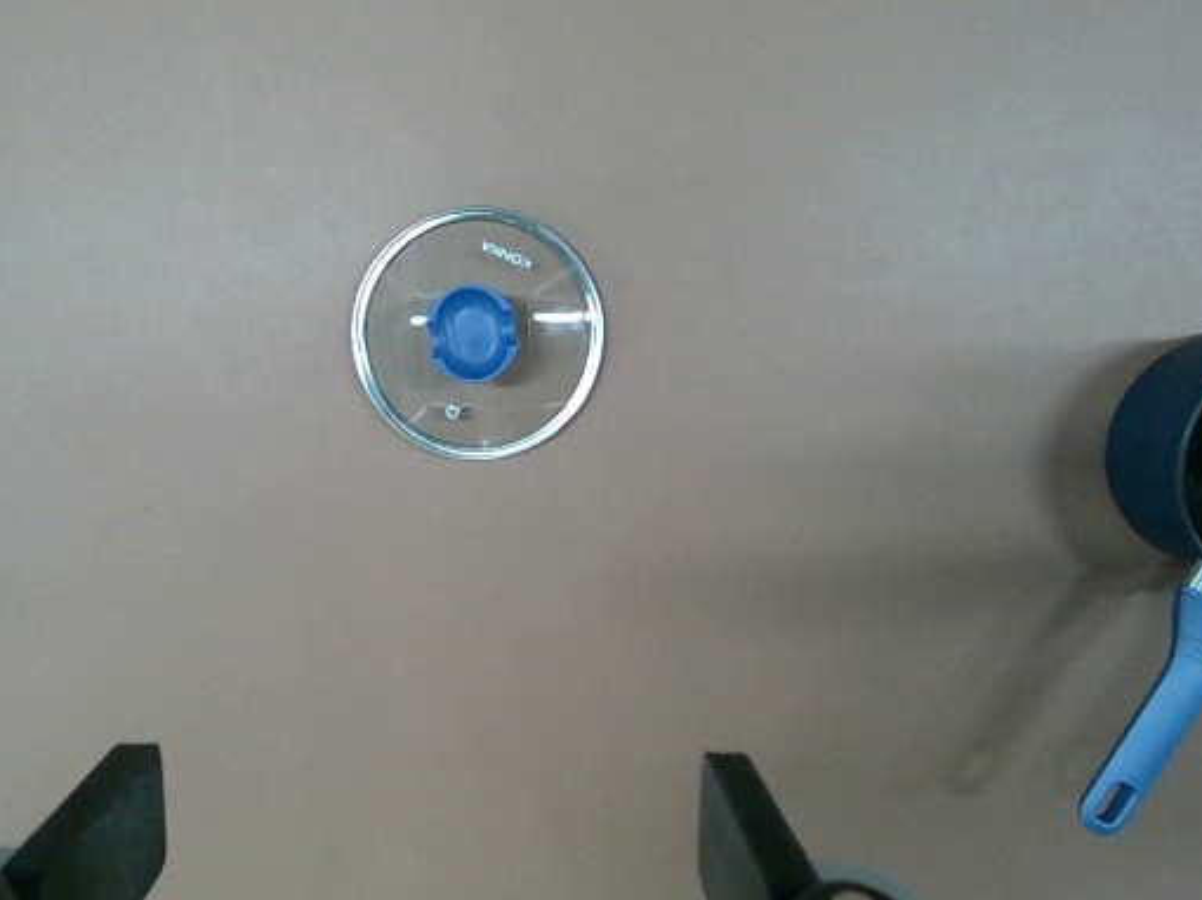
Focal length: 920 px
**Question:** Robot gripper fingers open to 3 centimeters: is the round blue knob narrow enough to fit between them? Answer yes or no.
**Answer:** No

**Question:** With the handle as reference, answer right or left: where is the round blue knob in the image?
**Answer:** Left

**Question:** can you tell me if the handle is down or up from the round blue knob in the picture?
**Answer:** Down

